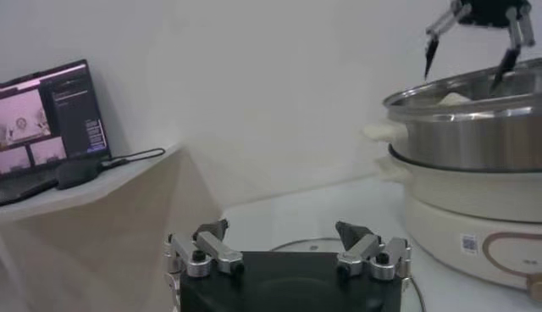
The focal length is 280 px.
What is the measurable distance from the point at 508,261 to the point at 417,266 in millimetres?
110

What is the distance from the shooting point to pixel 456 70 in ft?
2.056

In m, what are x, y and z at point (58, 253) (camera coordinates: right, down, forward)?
(-0.655, 0.293, 0.845)

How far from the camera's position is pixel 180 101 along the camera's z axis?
27.60 inches

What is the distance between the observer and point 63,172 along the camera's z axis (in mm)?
479

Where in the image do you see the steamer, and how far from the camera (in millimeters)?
(474, 127), 279 millimeters

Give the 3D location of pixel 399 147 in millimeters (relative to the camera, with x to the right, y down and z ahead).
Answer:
(176, -13, 384)

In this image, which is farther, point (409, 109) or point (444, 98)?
point (444, 98)

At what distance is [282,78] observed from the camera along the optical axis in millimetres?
665

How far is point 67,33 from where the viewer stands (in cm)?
68.5

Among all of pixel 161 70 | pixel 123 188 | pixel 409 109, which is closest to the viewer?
pixel 409 109

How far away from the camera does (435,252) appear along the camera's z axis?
14.67 inches

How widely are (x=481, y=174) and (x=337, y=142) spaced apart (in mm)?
414

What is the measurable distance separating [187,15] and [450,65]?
2.021 feet

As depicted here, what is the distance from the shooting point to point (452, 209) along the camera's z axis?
0.330m

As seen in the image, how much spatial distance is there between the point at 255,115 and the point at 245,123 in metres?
0.032

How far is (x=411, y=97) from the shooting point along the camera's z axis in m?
0.450

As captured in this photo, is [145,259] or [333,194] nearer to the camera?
[333,194]
